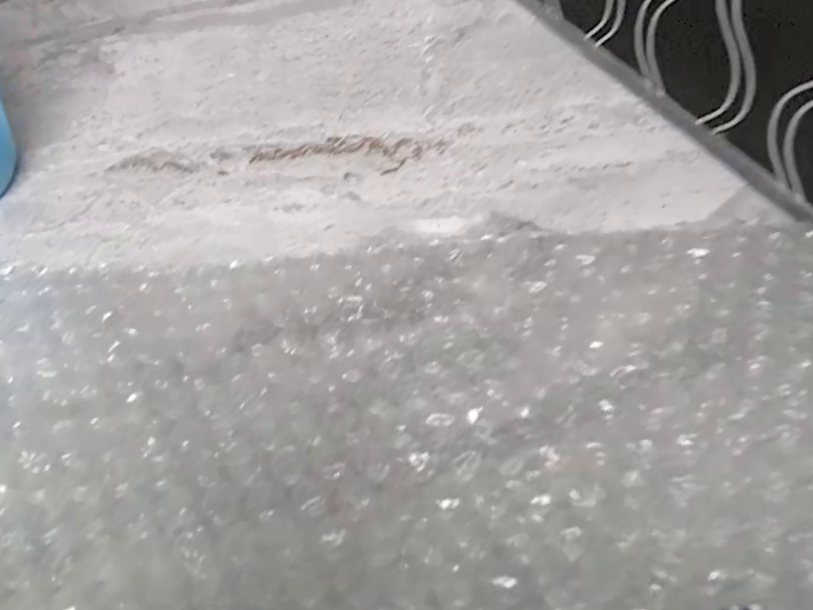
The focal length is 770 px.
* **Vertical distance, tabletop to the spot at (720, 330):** 0 millimetres.
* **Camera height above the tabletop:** 173 millimetres.
